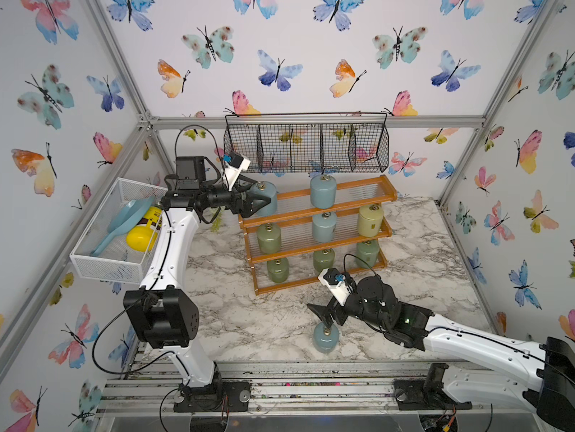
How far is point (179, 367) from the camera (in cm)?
56.4
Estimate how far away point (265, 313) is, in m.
0.911
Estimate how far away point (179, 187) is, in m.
0.621
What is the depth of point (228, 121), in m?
0.940
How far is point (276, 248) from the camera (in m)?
0.862
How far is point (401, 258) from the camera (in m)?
1.051
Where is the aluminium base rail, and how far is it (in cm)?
(329, 388), 78.0 cm
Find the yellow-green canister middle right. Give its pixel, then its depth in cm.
(369, 220), 87.1 cm
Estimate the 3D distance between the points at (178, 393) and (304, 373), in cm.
35.8
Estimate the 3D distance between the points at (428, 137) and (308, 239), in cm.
60.2
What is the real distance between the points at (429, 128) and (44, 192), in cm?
116.2
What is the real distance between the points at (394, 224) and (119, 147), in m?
1.046
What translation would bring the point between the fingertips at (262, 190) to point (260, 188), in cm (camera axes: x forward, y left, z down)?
-0.5, 0.7, -0.7
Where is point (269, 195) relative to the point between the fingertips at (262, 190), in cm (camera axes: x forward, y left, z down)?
-0.8, -2.0, 1.4
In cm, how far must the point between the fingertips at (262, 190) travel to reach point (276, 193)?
3.8
